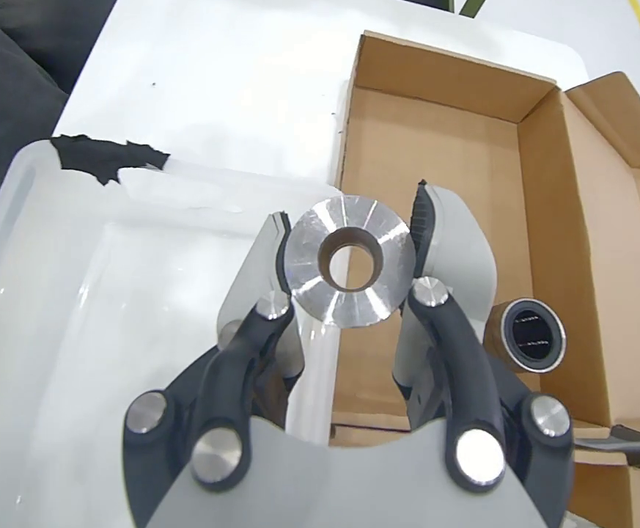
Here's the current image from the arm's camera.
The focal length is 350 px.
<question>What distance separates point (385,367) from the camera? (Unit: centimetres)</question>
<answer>29.3</answer>
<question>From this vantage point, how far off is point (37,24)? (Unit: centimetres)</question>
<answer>44.5</answer>
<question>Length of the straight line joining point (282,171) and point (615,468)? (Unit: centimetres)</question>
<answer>35.4</answer>
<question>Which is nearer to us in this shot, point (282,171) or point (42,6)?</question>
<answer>point (282,171)</answer>
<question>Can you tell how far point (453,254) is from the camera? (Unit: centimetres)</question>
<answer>9.6</answer>
